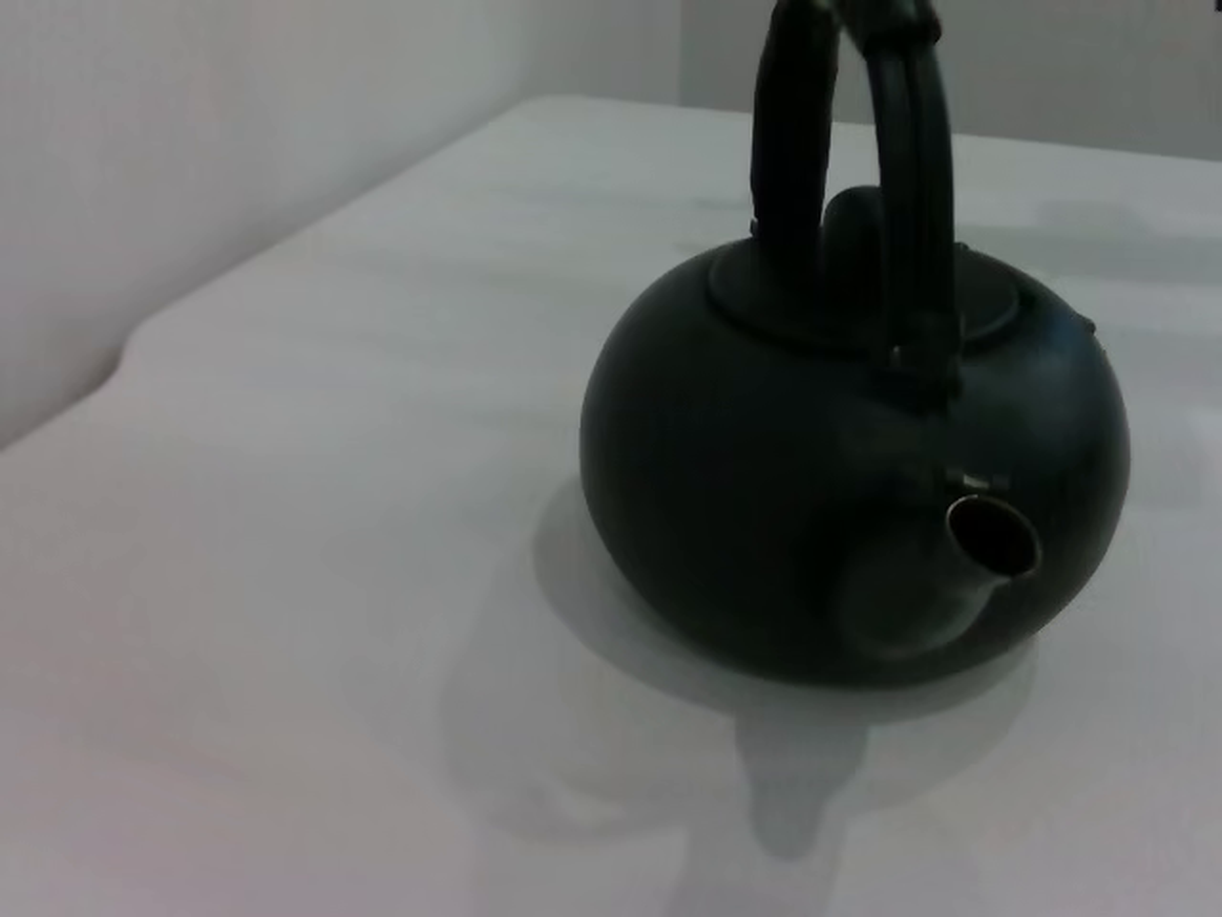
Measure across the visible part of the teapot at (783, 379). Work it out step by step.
Real span ~ 11.5 cm
Endpoints: (583, 481), (1009, 266)
Span in the image = sqrt((1009 - 583)**2 + (481 - 266)**2) = 477 px
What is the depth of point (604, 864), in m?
0.246
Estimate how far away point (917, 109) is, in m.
0.220
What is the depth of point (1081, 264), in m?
0.514
